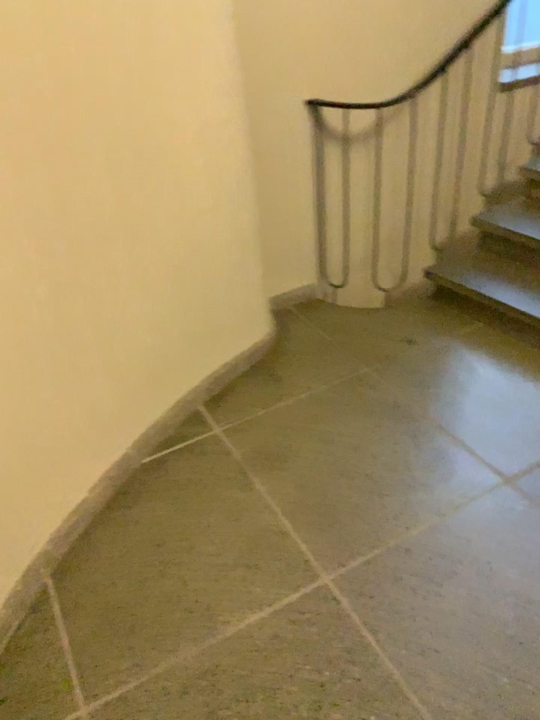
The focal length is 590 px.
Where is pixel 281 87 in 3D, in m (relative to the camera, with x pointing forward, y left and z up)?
(2.36, -0.05, 1.06)

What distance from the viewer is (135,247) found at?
71.0 inches

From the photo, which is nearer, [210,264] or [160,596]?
[160,596]

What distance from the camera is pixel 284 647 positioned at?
1.47 m

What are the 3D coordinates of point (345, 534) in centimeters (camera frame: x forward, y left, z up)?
(175, -23, -54)

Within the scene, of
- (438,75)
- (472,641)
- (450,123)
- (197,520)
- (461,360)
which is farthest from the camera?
(450,123)

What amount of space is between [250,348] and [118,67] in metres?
1.18

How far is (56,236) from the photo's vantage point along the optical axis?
60.1 inches

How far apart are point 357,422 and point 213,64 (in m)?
1.29

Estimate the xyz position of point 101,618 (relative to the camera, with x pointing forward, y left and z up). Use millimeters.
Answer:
(1577, 446, -709)

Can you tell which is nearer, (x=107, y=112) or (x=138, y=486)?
(x=107, y=112)

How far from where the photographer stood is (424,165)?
2.90 metres

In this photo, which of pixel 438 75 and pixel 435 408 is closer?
pixel 435 408

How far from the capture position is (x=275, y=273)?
8.90 feet

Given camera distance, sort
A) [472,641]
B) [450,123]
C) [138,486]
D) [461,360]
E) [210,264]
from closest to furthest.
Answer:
[472,641] → [138,486] → [210,264] → [461,360] → [450,123]

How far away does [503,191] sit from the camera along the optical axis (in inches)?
129

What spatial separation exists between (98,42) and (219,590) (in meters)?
1.48

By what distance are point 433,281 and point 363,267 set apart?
0.35 metres

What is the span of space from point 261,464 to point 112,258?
0.84m

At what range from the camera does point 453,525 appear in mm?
1745

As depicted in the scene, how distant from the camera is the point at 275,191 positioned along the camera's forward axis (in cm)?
257

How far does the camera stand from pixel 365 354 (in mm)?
2520

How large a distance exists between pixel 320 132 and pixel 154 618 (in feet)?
6.51
